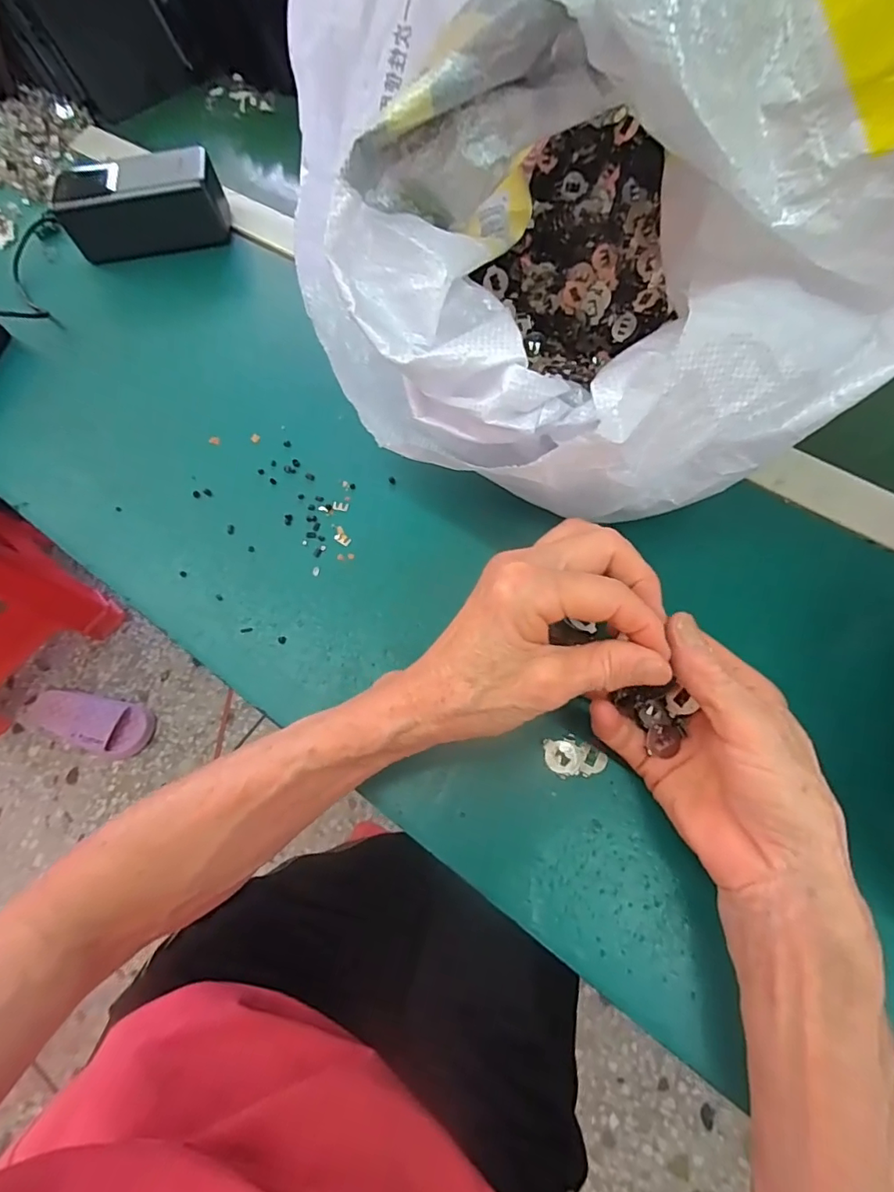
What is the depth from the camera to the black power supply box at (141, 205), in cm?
44.7
